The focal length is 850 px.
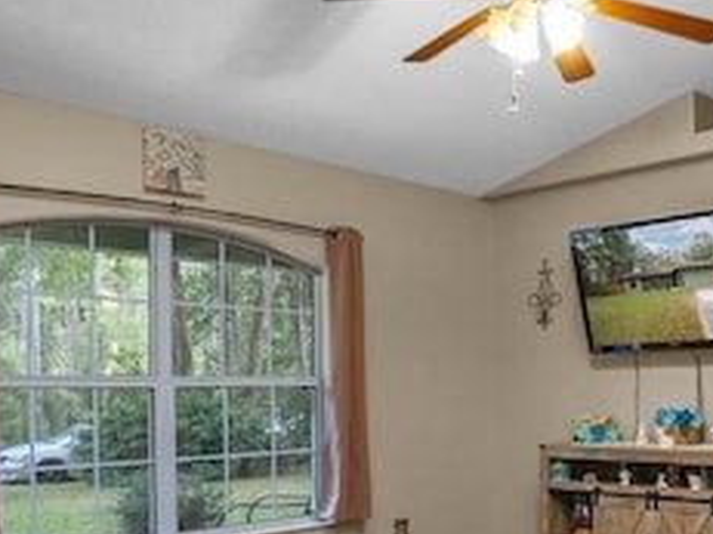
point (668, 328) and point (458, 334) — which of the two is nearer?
point (668, 328)

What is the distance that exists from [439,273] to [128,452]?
2.18 meters

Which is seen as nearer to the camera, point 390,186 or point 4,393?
point 4,393

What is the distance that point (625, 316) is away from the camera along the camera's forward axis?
4878 millimetres

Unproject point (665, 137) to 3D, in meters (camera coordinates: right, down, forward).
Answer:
(1.80, -0.76, 4.84)

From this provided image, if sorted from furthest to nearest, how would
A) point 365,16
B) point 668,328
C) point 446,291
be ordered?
1. point 446,291
2. point 668,328
3. point 365,16

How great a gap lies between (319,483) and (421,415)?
2.62 ft

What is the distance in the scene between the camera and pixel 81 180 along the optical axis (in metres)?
4.46

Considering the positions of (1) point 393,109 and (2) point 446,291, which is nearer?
(1) point 393,109

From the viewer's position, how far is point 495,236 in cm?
593

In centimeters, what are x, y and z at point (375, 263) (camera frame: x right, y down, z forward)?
(15, 0, 532)

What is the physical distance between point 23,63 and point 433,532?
10.8ft

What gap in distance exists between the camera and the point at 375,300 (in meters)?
5.29

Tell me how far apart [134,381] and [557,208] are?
275cm

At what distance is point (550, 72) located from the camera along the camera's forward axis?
14.8 ft

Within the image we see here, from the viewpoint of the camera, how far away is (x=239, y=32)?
3990 millimetres

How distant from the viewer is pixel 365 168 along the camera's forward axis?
5309mm

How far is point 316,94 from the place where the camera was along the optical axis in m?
4.48

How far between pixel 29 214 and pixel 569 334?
3018 mm

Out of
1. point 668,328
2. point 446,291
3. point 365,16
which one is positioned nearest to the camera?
point 365,16

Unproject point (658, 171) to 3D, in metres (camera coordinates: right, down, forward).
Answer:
(1.83, -0.58, 5.01)

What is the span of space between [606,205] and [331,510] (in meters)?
2.49

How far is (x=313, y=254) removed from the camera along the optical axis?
5.11 metres
